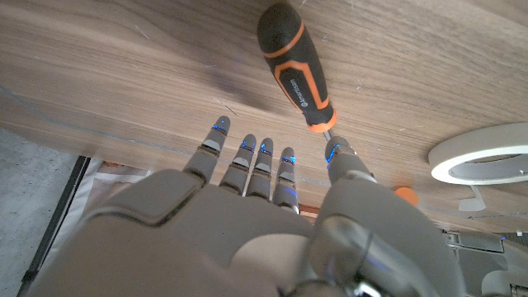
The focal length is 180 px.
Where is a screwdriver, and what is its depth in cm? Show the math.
Location: (285, 40)
Edge pixels: (278, 82), (320, 63)
Size in pixels = √((320 − 278)² + (82 − 63)²) = 46 px
Physical size ≈ 3.5 cm
Distance = focal length × physical size ÷ size in pixels = 180 × 3.5 ÷ 46 = 13.7 cm
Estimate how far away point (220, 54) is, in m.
0.178
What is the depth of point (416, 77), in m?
0.167
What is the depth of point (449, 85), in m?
0.169
